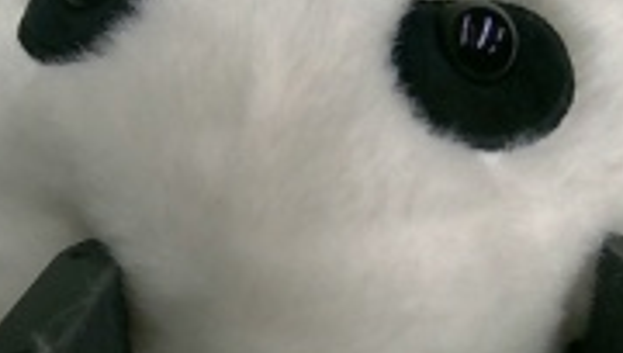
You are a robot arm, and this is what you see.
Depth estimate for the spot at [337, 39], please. Maybe 0.097 m.
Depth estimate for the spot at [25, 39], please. Maybe 0.091 m.
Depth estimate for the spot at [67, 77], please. Maybe 0.086 m.
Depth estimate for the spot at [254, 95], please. Maybe 0.094 m.
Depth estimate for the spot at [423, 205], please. Maybe 0.090 m.
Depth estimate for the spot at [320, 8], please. Maybe 0.098 m.
